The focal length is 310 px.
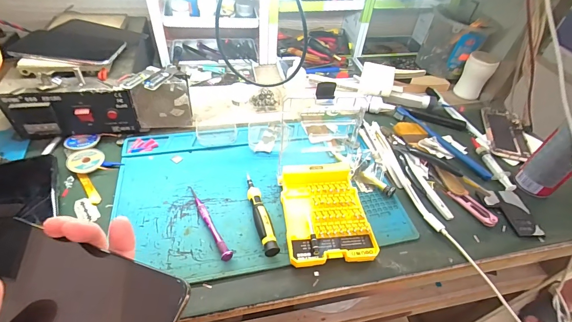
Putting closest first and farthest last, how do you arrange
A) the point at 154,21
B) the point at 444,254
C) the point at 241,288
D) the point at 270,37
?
the point at 241,288 < the point at 444,254 < the point at 154,21 < the point at 270,37

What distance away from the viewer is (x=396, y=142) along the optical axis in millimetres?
495

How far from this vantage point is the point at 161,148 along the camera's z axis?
1.532 ft

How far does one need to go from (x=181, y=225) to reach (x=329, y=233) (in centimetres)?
18.2

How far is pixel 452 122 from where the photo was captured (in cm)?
54.5

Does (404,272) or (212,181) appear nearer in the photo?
(404,272)

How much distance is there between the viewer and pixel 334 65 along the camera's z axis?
675mm

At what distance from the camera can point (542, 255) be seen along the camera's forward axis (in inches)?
15.97

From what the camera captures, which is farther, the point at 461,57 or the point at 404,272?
the point at 461,57

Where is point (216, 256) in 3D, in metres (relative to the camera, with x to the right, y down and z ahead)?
(-0.082, 0.111, 0.357)

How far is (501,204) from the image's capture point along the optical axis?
43.6 cm

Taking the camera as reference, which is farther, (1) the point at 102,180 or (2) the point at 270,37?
(2) the point at 270,37

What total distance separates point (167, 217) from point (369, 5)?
0.553 metres

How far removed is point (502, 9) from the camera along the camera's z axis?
592 millimetres

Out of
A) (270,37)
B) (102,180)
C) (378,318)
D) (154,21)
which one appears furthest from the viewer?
(270,37)

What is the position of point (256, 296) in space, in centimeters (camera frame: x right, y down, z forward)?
(-3.2, 14.5, 32.7)

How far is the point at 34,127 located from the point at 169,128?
0.179 metres

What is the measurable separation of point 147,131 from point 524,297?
133.5cm

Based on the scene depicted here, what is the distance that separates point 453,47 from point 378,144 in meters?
0.288

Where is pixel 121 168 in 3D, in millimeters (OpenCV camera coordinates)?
(-235, 11, 435)

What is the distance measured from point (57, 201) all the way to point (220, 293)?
24.1cm

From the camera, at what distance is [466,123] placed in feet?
1.804

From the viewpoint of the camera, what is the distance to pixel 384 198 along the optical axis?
1.413ft
